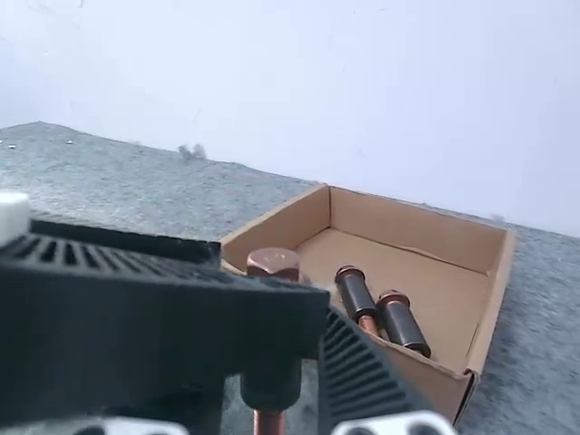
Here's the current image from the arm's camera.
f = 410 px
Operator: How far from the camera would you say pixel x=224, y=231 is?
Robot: About 0.346 m from the camera.
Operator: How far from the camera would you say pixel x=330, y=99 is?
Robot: About 0.427 m from the camera.
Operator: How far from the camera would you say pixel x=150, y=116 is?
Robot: About 0.532 m from the camera.
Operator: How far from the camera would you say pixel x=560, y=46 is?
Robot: About 0.332 m from the camera.
